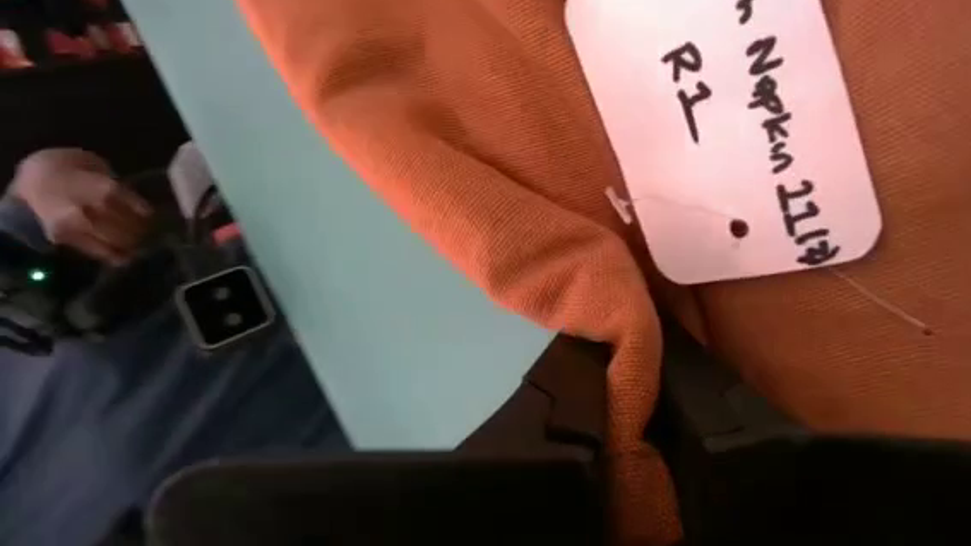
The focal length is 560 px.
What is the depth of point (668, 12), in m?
0.085
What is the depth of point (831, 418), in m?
0.089
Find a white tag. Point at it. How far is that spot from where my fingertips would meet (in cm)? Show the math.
Where the fingertips would meet: at (606, 336), depth ≈ 10.9 cm
White tag: at (697, 28), depth ≈ 8.3 cm
Forward = object depth − fingertip depth = 8.3 − 10.9 = -2.6 cm
Right of the fingertips ≈ 1.1 cm
Down from the fingertips ≈ -5.0 cm
Total distance = √(forward² + right² + down²) = √((-2.6)² + 1.1² + (-5.0)²) = 5.7 cm
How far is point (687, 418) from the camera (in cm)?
6.6
